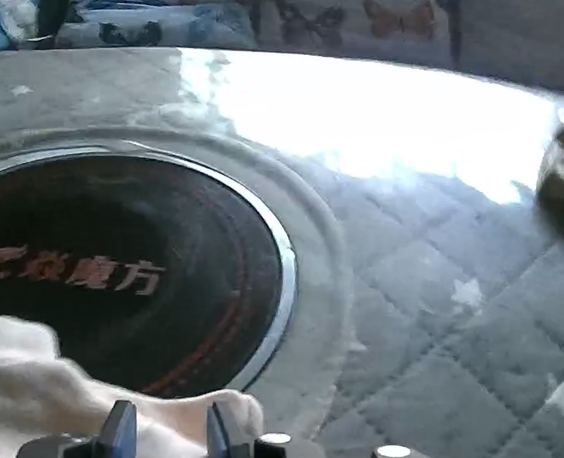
Find the distance between the surface at column 109, row 453 and the camera. Report lengths in millimetres. Roughly is fine.
=> roughly 89 mm
What distance is the surface at column 80, row 152 from the camera at? Report lengths in millimetres. Roughly is fine.
=> roughly 357 mm
Tell me the distance between the surface at column 109, row 453 and the surface at column 238, row 152. Report lengths in millimetres. Roughly is fine.
=> roughly 290 mm
What's the distance between the surface at column 401, row 56 and the surface at column 155, row 149? Report lengths in millimetres. Roughly is fine.
=> roughly 1412 mm
